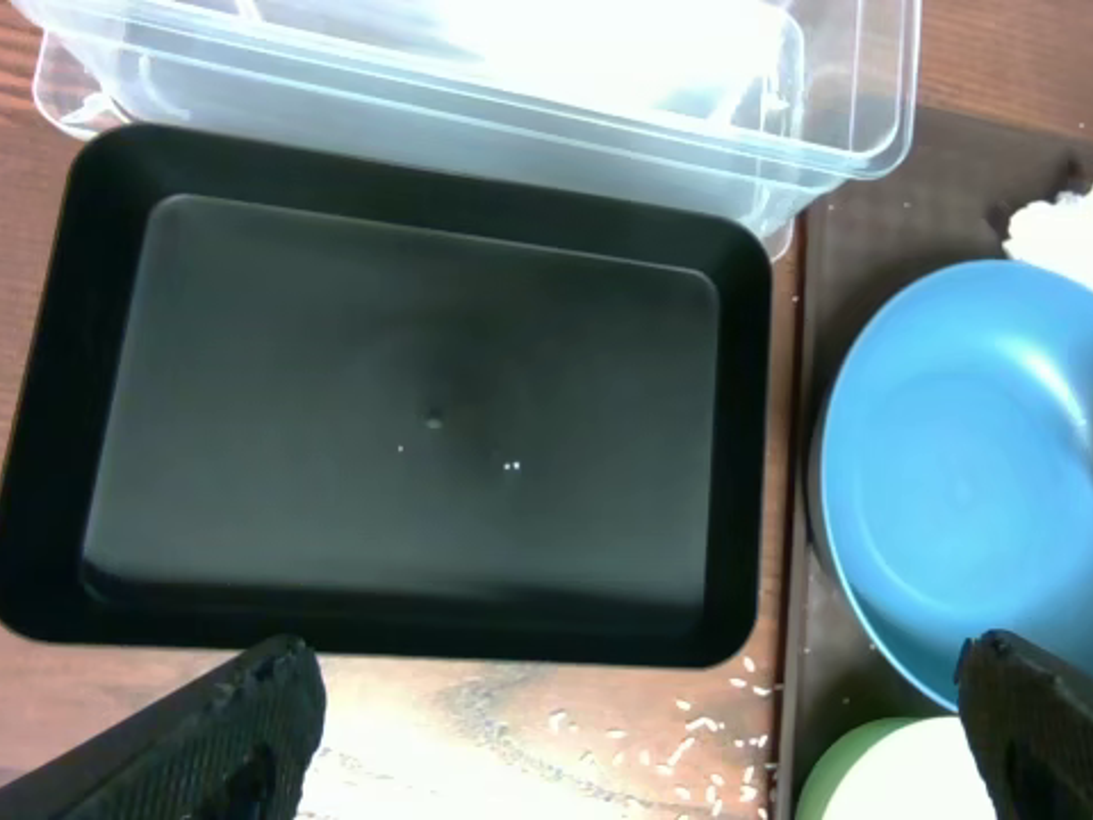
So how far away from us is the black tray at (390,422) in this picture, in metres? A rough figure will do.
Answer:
0.31 m.
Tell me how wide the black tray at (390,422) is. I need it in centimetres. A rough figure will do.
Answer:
19 cm.
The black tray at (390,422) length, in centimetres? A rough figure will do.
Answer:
27 cm.
